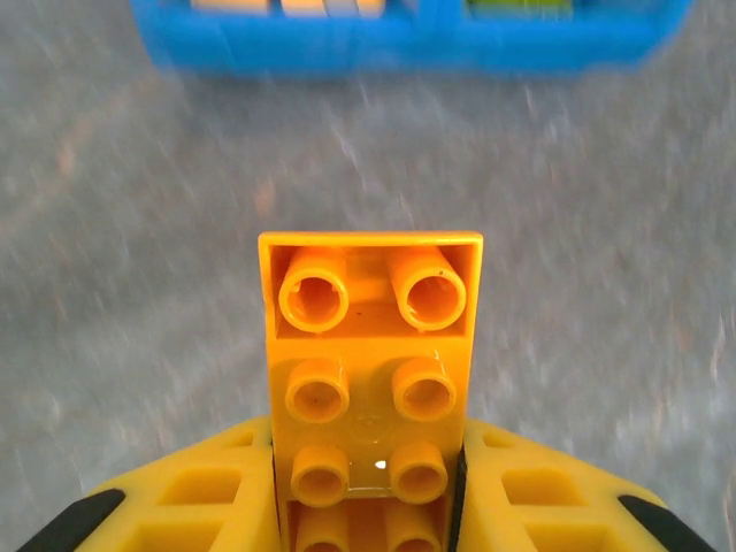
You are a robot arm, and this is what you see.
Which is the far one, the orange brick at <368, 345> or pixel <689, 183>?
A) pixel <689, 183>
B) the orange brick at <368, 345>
A
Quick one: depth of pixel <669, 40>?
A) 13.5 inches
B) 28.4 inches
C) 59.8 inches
A
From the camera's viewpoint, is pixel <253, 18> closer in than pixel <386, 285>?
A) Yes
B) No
B
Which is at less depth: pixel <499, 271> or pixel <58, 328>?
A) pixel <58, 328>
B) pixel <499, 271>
A
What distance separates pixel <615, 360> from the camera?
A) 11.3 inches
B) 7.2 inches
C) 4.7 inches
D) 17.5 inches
A
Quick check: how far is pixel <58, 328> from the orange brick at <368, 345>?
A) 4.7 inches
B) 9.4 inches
B
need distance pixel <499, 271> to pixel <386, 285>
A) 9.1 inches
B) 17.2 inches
A
